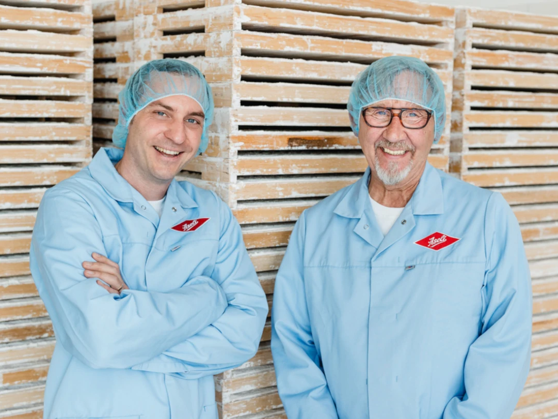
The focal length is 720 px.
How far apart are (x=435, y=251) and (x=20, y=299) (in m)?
1.61

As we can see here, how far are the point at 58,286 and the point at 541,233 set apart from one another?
242 centimetres

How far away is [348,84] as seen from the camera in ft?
9.91

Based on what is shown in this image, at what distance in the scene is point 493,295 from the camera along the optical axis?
94.6 inches

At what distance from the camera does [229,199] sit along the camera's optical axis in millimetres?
2747

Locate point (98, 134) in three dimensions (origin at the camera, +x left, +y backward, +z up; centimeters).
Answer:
(89, -354, 37)

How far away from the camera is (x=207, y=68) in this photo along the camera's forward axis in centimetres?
281

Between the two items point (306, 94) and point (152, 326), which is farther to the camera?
point (306, 94)

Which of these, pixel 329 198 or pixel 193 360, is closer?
pixel 193 360

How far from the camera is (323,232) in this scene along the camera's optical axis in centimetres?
270

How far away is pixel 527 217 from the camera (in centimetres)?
350

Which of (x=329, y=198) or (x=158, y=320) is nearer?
(x=158, y=320)

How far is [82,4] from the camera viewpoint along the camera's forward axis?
2896mm

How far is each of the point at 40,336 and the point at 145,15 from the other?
4.62 feet

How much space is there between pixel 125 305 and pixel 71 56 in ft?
4.09

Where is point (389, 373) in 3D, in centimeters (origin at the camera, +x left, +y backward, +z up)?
(-37, -243, -56)

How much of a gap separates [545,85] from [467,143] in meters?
0.54

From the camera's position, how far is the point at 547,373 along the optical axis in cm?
360

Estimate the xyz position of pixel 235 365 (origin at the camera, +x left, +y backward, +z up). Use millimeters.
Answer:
(154, -2505, -544)

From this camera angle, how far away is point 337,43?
292 centimetres

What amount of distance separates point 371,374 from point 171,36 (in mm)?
1569
